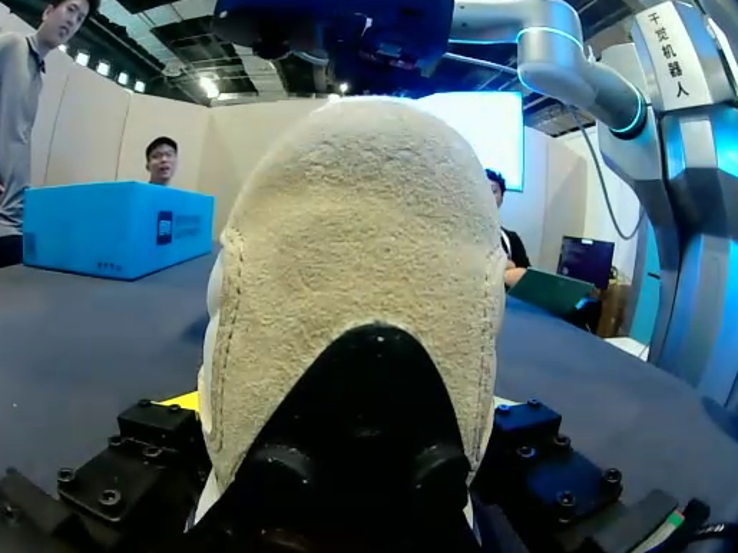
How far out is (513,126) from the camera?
5.093 ft

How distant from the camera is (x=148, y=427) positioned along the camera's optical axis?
0.199 feet

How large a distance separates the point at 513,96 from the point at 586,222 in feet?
5.921

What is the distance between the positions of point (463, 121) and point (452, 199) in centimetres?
199.1

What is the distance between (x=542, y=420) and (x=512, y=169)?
1872 mm

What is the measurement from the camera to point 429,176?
0.076 m

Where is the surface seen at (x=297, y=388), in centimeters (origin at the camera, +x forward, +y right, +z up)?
(6.3, -1.5, -2.5)

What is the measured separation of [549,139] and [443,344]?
297.5 centimetres

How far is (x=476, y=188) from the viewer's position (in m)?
0.082

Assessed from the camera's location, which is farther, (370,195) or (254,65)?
(254,65)

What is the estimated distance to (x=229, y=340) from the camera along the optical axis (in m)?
0.066

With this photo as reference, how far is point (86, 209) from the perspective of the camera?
288 millimetres

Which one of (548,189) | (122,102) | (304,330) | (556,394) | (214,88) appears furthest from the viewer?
(214,88)

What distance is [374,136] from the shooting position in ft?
0.235

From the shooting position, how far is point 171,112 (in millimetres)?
1918

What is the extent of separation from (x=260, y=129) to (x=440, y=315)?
2700 mm

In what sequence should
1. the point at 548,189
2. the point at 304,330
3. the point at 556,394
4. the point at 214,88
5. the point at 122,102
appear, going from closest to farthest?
the point at 304,330, the point at 556,394, the point at 122,102, the point at 548,189, the point at 214,88

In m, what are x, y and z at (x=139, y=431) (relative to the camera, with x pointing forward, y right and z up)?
(0.060, -0.065, -0.046)

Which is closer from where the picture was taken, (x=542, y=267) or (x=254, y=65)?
(x=542, y=267)

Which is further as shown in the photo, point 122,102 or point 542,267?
point 542,267

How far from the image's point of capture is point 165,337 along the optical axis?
200mm

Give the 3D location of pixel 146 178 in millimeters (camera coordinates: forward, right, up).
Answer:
(1923, -1825, 820)

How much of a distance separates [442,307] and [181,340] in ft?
0.704
